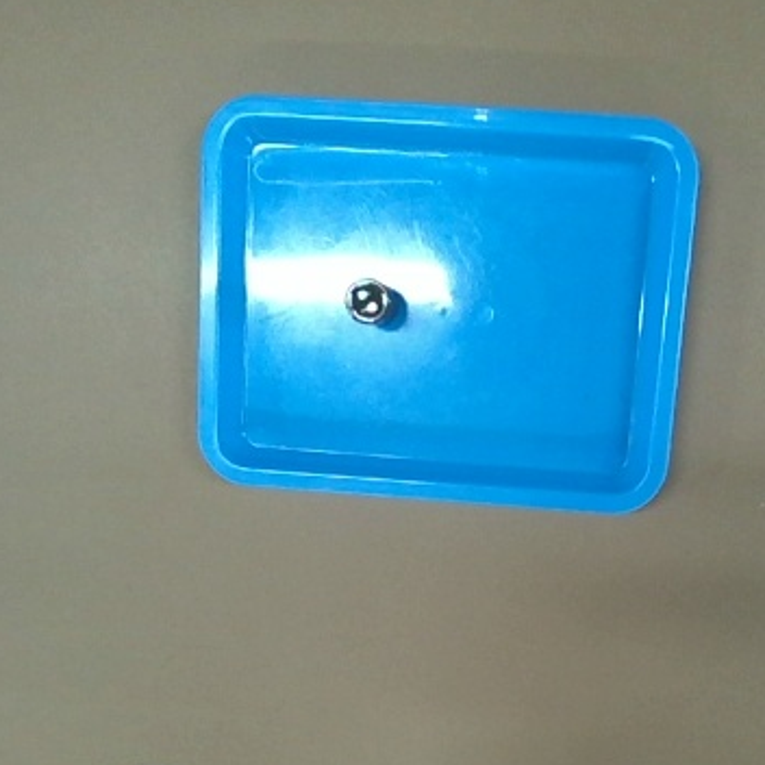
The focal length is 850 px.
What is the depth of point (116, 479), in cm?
63.3
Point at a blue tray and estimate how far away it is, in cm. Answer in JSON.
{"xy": [442, 287], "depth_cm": 59.8}
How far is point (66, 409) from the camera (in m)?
0.62
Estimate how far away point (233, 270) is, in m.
0.59
